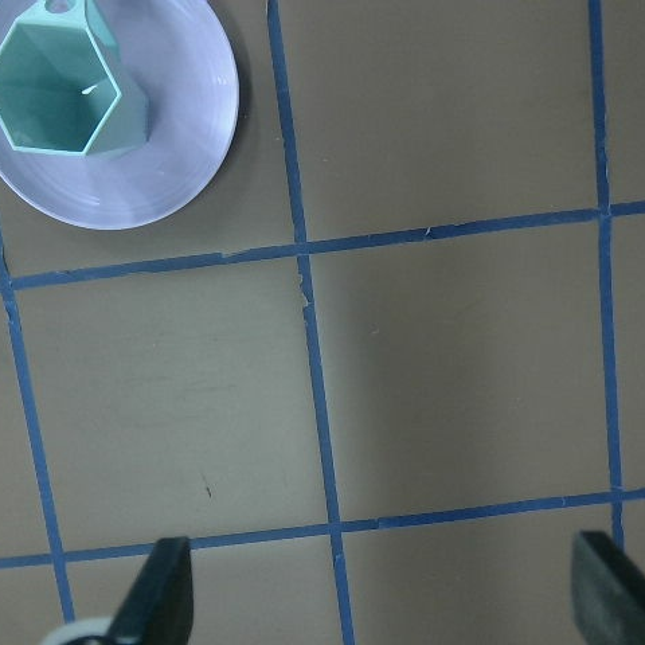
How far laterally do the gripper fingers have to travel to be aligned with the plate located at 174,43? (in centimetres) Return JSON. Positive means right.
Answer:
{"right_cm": -13.3}
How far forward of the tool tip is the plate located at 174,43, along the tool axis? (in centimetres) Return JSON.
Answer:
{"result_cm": 34.0}
